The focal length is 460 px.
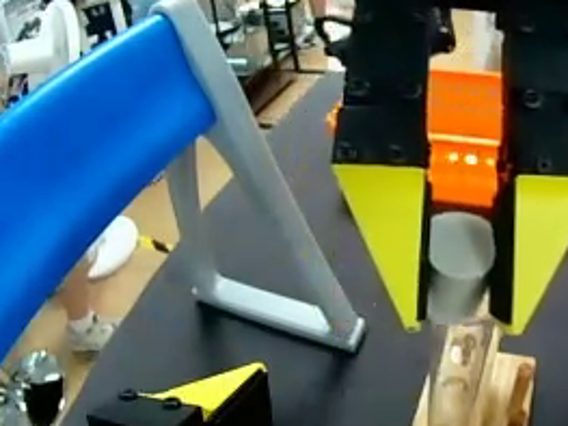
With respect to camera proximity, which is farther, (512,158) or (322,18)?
(322,18)

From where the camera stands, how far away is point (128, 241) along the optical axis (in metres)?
1.789

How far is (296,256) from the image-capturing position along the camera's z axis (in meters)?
0.305

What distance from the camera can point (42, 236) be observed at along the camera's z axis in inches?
6.93

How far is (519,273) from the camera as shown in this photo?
0.410 feet

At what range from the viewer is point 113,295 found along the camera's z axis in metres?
1.664

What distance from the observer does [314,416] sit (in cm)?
32.2

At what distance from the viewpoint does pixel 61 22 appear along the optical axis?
127.9cm

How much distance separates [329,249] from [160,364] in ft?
0.644

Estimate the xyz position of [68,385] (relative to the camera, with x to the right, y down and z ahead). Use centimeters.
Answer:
(-79.6, 57.4, 140.0)

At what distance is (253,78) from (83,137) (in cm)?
239.9

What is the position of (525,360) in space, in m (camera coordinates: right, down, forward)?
(0.171, 0.112, 0.291)

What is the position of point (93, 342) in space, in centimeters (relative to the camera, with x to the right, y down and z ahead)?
(-68.8, 43.2, 146.3)

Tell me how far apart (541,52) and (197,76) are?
17.4 cm

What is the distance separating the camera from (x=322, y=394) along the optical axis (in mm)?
333

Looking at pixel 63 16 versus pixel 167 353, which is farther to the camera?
pixel 63 16

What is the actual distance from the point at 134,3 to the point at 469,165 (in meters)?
5.020

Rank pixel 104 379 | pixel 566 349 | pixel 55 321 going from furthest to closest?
pixel 55 321
pixel 104 379
pixel 566 349

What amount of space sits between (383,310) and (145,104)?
26.1cm

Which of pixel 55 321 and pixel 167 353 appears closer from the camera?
pixel 167 353

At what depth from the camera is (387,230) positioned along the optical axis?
0.457ft

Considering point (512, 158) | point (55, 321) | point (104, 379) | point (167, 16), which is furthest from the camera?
point (55, 321)

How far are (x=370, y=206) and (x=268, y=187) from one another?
0.142m
